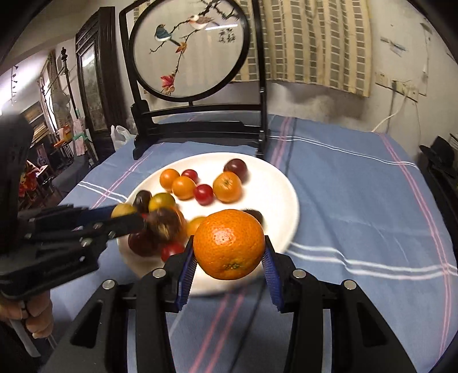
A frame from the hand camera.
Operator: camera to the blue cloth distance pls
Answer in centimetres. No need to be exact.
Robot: Around 20 cm.
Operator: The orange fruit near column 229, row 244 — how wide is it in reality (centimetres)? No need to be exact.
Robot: Around 4 cm.
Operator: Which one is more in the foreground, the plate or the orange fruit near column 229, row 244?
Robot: The orange fruit.
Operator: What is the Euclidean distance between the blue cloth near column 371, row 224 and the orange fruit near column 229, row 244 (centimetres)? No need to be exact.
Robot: Around 25 cm.
